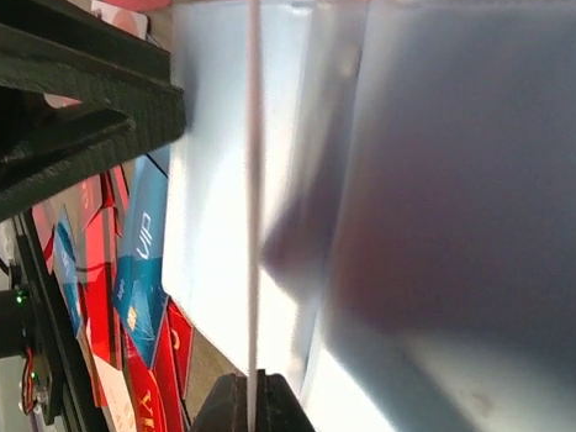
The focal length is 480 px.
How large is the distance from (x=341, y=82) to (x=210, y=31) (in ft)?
0.153

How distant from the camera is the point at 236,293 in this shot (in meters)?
0.127

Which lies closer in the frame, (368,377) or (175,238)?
(368,377)

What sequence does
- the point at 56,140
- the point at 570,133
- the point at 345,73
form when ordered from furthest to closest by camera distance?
the point at 56,140 > the point at 345,73 > the point at 570,133

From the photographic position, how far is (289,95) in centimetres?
10.7

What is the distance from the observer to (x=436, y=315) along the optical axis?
0.297 ft

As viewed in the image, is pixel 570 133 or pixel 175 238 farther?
pixel 175 238

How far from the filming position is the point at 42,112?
6.62 inches

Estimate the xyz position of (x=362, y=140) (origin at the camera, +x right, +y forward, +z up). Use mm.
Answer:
(15, 99, 15)

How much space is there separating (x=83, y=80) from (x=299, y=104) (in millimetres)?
62

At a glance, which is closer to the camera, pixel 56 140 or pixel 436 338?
pixel 436 338

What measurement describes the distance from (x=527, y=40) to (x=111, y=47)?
4.67 inches

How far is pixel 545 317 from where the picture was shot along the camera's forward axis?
0.259 ft

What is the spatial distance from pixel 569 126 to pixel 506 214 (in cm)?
1.6

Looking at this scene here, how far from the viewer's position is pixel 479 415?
0.086 meters

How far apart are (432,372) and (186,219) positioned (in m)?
0.084

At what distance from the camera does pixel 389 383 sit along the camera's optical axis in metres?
0.098

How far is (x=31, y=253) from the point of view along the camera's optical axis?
0.451m

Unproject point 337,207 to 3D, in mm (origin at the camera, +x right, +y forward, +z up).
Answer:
(10, 104, 2)

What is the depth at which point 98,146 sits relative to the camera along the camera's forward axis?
0.454 feet

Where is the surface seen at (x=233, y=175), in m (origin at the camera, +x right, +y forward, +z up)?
(-0.014, 0.124, 0.010)

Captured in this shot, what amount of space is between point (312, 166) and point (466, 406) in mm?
55

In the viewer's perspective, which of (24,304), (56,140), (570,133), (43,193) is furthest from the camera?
(24,304)
